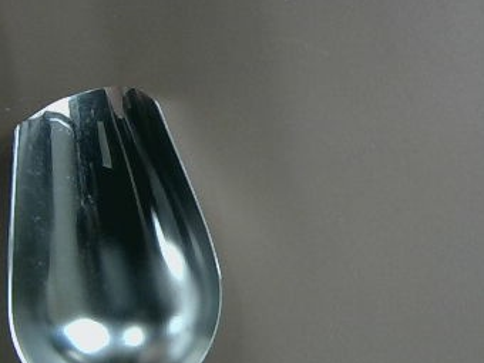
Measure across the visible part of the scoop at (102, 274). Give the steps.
Actual size ≈ 9.8 cm
Endpoints: (7, 274), (219, 274)
Apparent size = 219 - 7 = 212 px
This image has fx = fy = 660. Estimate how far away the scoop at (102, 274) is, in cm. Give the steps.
Depth = focal length * actual size / apparent size = 660 * 9.8 / 212 = 30.5 cm
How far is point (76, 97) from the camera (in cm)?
32.8
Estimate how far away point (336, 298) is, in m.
0.336
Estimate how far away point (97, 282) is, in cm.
31.3
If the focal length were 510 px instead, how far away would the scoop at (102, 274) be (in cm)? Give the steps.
Depth = focal length * actual size / apparent size = 510 * 9.8 / 212 = 23.6 cm
